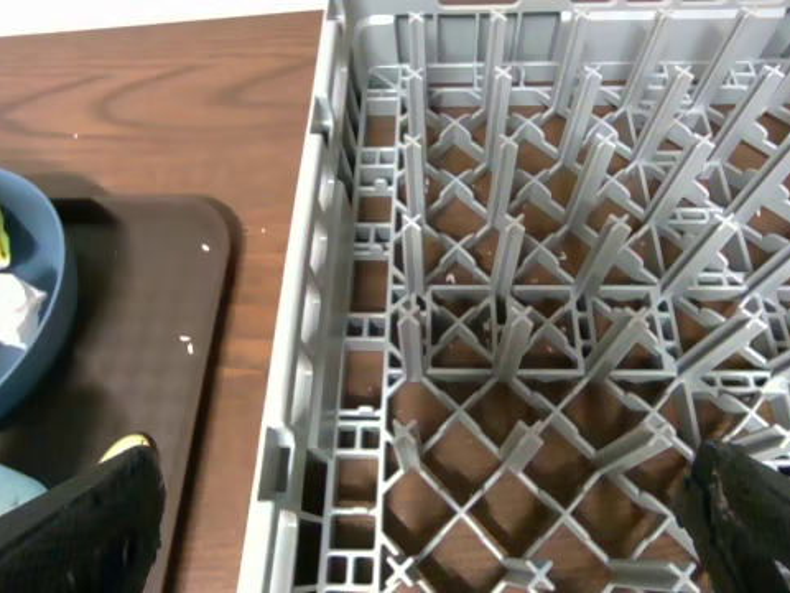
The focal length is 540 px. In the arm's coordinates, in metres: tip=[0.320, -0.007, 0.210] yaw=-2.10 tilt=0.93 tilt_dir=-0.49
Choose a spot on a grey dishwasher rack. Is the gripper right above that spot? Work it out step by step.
Grey dishwasher rack: at (552, 247)
Where the gripper would land: (435, 553)
Offset right in the image ~ 0.079 m
Offset up in the image ~ 0.180 m
Image right, in the arm's axes = (cos(yaw), sin(yaw)) = (cos(-2.10), sin(-2.10)) = (-0.505, -0.863)
Image up, in the arm's axes = (-sin(yaw), cos(yaw)) = (0.863, -0.505)
Move = offset right * image right + offset up * image up = 0.079 * (-0.505, -0.863) + 0.180 * (0.863, -0.505) = (0.115, -0.159) m
Goal = tip + move = (0.320, -0.007) + (0.115, -0.159) = (0.435, -0.166) m
Distance to move = sqrt(0.115**2 + (-0.159)**2) = 0.196 m
Lined up (within 0.02 m)? 0.196 >= 0.02, so no
